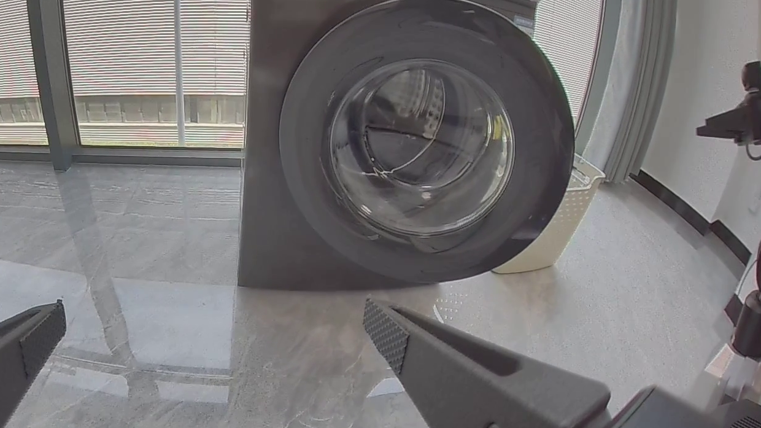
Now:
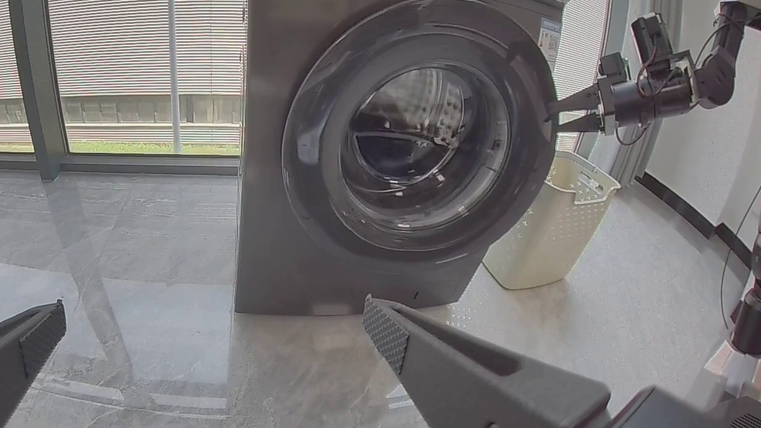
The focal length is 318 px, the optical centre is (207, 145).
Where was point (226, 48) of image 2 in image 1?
[230, 47]
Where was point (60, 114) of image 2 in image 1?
[73, 109]
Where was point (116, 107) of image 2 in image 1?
[125, 102]
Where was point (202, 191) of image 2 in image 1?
[207, 181]
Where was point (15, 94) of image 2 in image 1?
[23, 92]
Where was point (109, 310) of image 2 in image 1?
[121, 288]
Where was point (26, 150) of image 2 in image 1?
[39, 143]
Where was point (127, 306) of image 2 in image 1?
[137, 284]
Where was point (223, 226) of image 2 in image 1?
[226, 213]
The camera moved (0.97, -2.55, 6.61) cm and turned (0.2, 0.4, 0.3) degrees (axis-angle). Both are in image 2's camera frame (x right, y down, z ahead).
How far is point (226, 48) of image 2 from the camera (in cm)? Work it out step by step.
In image 1: (230, 47)
Lens distortion: small
Without the rotation = (230, 47) rotated by (-0.2, -0.4, -0.3) degrees = (227, 48)
Disparity in x = 227 − 226 = 1 px, too small to triangulate
Depth ≈ 119.1 cm
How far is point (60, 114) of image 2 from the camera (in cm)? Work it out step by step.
In image 1: (73, 109)
Lens distortion: too large to triangulate
Depth ≈ 132.9 cm
